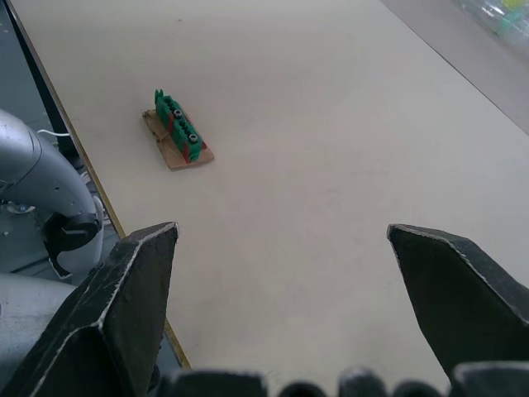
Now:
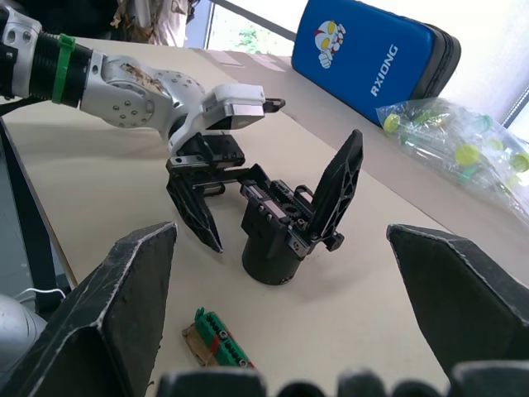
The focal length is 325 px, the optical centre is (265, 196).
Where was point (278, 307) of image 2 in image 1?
[247, 109]
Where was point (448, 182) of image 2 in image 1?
[483, 30]
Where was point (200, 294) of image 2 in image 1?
[166, 86]
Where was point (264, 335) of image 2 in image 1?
[226, 129]
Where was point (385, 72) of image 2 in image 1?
out of view
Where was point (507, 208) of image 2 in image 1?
out of view
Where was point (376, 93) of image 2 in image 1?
out of view
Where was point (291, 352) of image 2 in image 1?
[251, 146]
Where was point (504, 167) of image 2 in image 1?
out of view
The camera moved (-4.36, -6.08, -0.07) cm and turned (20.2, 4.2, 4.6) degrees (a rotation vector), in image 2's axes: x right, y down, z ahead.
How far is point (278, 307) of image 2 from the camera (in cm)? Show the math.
Same point in image 1: (247, 109)
Lens distortion: small
Without the rotation = (247, 109) rotated by (-20.2, -4.2, -4.6) degrees = (221, 228)
Parallax in y = 228 − 307 = -79 px
Pixels from centre = 228 − 196 = 32 px
Depth = (focal length × move down − pixels from centre × move ahead) ÷ parallax = (325 × (-6.08) − 32 × (-0.07)) ÷ (-79) = (-1976 − (-2.24)) ÷ (-79) = -1973.76 ÷ (-79) = 25.0 cm
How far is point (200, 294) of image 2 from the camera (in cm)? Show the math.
Same point in image 1: (166, 86)
Lens distortion: small
Without the rotation = (166, 86) rotated by (-20.2, -4.2, -4.6) degrees = (141, 212)
Parallax in y = 212 − 294 = -82 px
Pixels from centre = 212 − 196 = 16 px
Depth = (focal length × move down − pixels from centre × move ahead) ÷ parallax = (325 × (-6.08) − 16 × (-0.07)) ÷ (-82) = (-1976 − (-1.12)) ÷ (-82) = -1974.88 ÷ (-82) = 24.1 cm
